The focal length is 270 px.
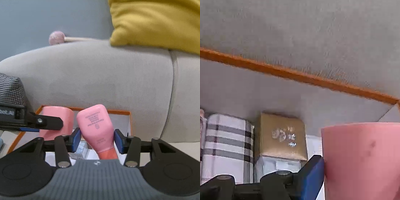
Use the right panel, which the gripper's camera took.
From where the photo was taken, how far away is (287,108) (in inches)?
12.31

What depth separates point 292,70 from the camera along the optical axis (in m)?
0.293

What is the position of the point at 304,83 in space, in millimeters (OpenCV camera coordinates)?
(4, -17, 280)

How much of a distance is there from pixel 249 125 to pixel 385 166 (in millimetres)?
225

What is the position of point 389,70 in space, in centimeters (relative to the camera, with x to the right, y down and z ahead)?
(10.7, -3.7, 31.4)

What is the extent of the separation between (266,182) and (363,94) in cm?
22.5

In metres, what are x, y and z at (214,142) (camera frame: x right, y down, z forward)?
(-0.097, 0.046, 0.287)

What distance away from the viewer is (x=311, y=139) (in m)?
0.364

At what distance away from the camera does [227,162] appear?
281mm

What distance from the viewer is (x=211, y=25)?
0.813 ft

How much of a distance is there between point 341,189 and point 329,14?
0.188 m

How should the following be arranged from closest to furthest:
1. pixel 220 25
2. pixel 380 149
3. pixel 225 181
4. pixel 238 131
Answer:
pixel 225 181 → pixel 380 149 → pixel 220 25 → pixel 238 131

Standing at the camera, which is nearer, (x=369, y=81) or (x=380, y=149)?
(x=380, y=149)

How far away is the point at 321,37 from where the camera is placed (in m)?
0.277

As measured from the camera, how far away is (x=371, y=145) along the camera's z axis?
0.119m

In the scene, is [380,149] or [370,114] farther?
[370,114]

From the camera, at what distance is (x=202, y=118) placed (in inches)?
11.58

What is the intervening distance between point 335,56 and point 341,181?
18.8 cm

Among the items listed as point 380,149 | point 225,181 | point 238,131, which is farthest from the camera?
point 238,131

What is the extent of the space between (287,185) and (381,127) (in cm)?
5.1

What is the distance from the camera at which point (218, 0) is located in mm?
234

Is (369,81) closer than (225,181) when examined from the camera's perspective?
No

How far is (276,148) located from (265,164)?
24mm
